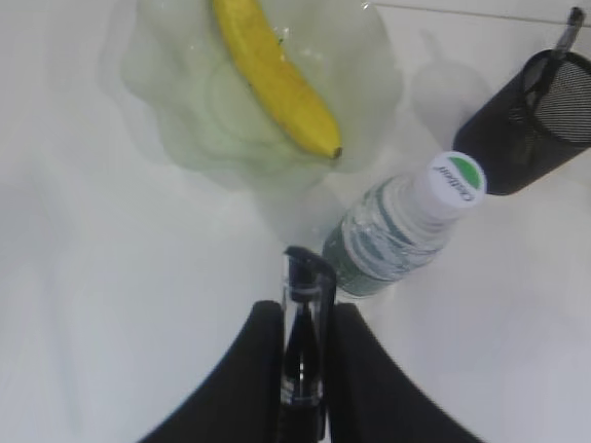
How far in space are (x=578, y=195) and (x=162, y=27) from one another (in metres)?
0.398

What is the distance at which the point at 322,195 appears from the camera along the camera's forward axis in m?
0.422

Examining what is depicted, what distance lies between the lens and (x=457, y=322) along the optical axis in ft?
1.349

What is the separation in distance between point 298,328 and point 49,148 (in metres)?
0.348

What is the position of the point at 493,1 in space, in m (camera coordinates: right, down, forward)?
(0.207, -0.230, 0.526)

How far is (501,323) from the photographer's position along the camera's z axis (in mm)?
419

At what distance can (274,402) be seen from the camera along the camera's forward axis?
0.099 m

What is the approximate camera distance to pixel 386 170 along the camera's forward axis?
44.2cm

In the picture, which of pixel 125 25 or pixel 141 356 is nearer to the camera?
pixel 141 356

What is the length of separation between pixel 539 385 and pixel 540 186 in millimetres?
176

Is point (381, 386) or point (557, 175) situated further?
point (557, 175)

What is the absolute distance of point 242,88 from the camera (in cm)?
43.5

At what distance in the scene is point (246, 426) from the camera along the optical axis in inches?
2.85

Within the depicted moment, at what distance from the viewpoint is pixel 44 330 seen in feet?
1.150

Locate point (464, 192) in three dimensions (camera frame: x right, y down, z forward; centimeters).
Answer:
(8.1, -1.4, 24.4)

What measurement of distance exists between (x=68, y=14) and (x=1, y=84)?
0.082 metres

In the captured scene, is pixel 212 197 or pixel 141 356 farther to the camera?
pixel 212 197

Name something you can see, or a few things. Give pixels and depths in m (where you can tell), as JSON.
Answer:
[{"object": "clear-capped black pen", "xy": [305, 284]}, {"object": "banana", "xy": [271, 72], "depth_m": 0.408}, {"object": "bottle", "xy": [398, 233], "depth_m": 0.279}]
